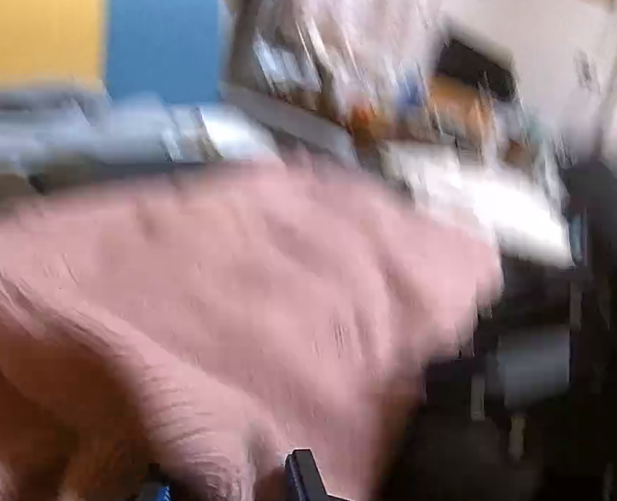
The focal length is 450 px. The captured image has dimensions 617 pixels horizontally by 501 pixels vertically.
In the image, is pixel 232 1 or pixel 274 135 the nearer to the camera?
pixel 274 135

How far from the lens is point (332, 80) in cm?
157.3

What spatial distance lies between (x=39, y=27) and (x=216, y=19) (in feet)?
1.649

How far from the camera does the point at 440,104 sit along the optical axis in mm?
2284

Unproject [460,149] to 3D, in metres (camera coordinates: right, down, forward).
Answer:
(0.749, -0.512, 2.081)

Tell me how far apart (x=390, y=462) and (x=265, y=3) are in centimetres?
157.4

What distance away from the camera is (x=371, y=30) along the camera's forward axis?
1.745 metres

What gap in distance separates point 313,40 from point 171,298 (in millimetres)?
1514

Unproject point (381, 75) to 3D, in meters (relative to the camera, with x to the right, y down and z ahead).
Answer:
(0.312, -0.715, 1.714)

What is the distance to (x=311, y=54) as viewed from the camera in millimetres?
1530

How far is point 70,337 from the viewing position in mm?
118

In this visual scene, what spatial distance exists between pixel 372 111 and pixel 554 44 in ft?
6.473

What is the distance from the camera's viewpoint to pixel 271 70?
4.913 ft

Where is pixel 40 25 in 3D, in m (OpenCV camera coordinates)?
(-0.541, -0.530, 0.766)

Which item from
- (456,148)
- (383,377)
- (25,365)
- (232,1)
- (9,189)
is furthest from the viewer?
(456,148)

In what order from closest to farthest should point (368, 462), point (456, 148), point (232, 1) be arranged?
point (368, 462) → point (232, 1) → point (456, 148)

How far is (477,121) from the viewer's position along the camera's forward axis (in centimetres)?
229.1

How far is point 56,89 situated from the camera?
0.747 m

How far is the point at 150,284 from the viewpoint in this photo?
0.207 meters

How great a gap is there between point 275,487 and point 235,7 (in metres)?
1.617

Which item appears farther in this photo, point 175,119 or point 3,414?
point 175,119

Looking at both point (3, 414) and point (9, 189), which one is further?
point (9, 189)

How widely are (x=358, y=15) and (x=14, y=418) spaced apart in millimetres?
1869
